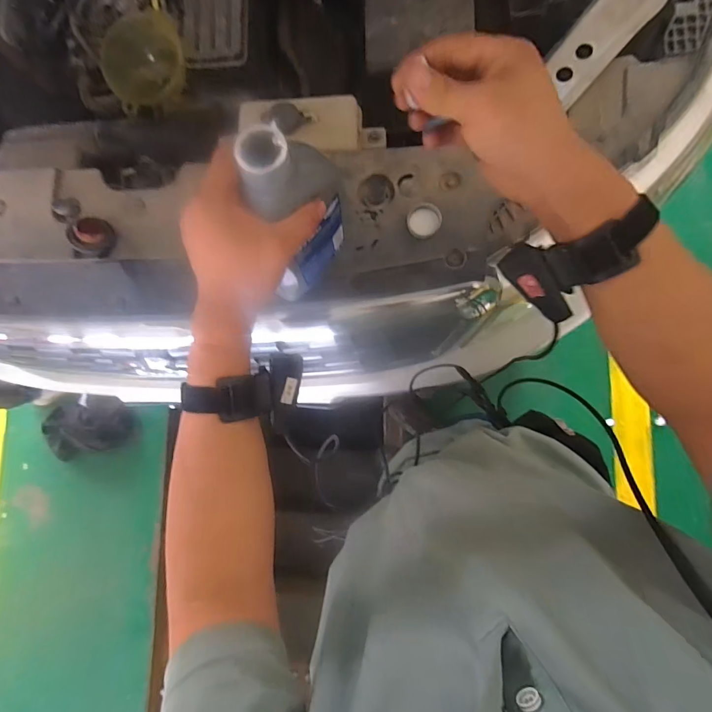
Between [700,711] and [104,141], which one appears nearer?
[700,711]

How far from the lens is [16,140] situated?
0.590 meters

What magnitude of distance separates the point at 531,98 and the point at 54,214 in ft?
1.964

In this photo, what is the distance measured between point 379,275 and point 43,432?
5.521 feet

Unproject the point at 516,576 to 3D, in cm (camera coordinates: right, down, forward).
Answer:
(10.8, 14.9, 26.3)

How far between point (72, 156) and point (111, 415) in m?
1.102

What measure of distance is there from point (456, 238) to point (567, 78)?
23.7cm

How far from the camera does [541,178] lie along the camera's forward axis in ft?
0.882

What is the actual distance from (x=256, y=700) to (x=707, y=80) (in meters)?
0.749

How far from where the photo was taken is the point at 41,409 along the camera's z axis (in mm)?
1579

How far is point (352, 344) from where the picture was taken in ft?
2.128

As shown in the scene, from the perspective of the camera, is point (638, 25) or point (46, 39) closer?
point (638, 25)

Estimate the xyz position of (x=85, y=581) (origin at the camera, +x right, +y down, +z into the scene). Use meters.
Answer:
(-1.092, 0.909, 1.578)

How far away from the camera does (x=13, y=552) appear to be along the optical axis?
1565 mm

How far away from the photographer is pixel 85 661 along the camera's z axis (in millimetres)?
1555

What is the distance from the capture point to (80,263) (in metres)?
0.494

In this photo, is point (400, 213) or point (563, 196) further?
point (400, 213)

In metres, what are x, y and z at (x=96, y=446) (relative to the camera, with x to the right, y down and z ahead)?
(-0.982, 0.342, 1.478)

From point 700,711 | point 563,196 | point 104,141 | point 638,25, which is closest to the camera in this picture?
point 700,711

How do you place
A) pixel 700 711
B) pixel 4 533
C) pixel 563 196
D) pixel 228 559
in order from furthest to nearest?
pixel 4 533 → pixel 228 559 → pixel 563 196 → pixel 700 711

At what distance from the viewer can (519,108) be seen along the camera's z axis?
25.5 cm

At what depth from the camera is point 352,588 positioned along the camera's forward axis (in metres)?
0.364

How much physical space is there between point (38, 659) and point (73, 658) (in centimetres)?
13.2
